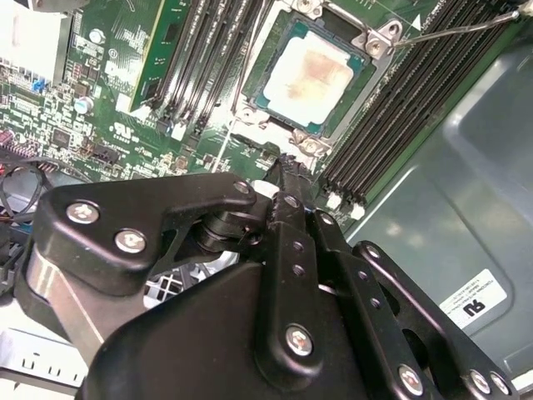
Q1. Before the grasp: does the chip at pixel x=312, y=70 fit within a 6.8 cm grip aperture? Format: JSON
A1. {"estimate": true}

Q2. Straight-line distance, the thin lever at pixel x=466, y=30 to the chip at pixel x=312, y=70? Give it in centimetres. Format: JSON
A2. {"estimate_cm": 8.5}

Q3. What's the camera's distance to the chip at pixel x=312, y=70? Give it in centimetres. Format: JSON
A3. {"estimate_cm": 19.0}

